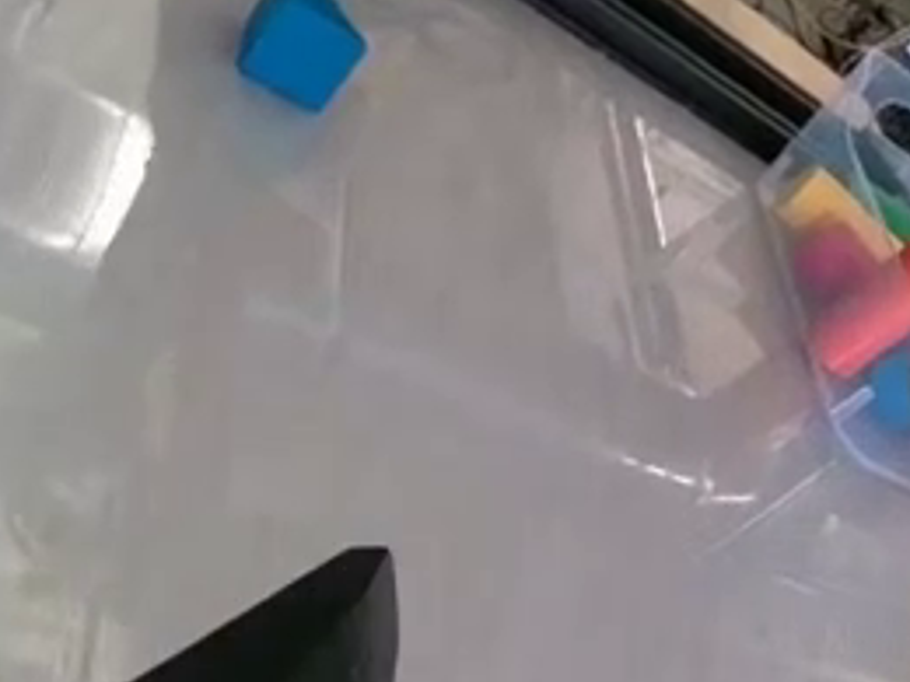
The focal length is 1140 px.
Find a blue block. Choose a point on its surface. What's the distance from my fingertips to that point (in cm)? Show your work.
Where the fingertips would meet: pixel (676, 608), depth ≈ 10.9 cm
Blue block: pixel (299, 43), depth ≈ 33.7 cm
Ahead = object depth - fingertip depth = 33.7 - 10.9 = 22.8 cm
Right of the fingertips ≈ -9.0 cm
Down from the fingertips ≈ -12.9 cm
Total distance = √(ahead² + right² + down²) = √(22.8² + (-9.0)² + (-12.9)²) = 27.7 cm
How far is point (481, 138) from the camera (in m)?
0.416
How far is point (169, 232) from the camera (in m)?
0.289
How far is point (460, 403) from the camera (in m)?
0.325
